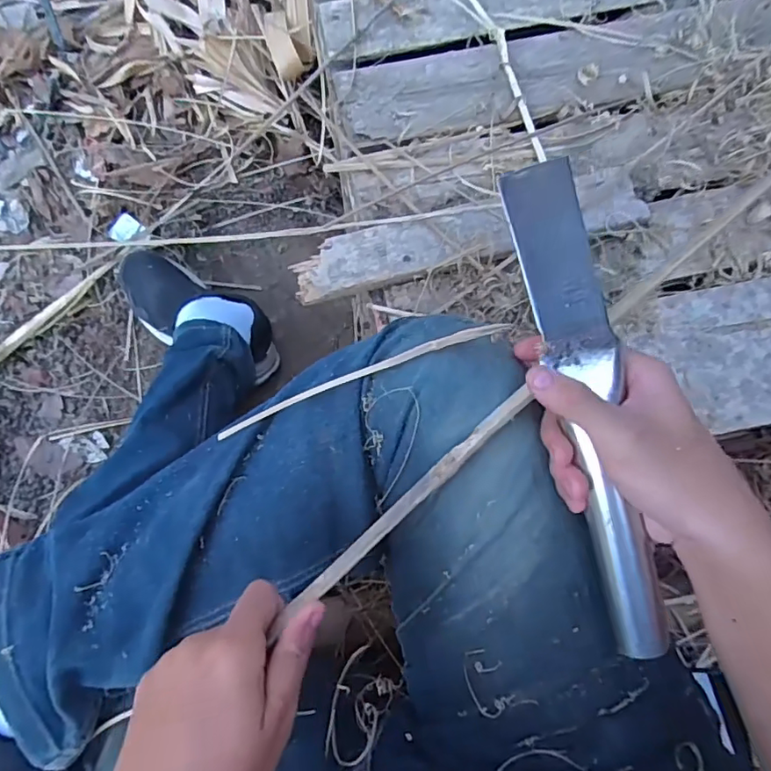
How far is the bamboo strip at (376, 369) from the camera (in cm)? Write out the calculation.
Edges: (218, 435), (504, 324)
Actual size ≈ 18.5 cm
Apparent size = √((504 - 218)² + (435 - 324)²) = 307 px
Focal length ≈ 550 px
Depth = focal length · actual size / apparent size = 550 · 18.5 / 307 = 33.1 cm
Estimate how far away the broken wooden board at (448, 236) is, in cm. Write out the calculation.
Edges: (297, 275), (634, 191)
Actual size ≈ 29.5 cm
Apparent size = √((634 - 297)² + (275 - 191)²) = 347 px
Depth = focal length · actual size / apparent size = 550 · 29.5 / 347 = 46.8 cm
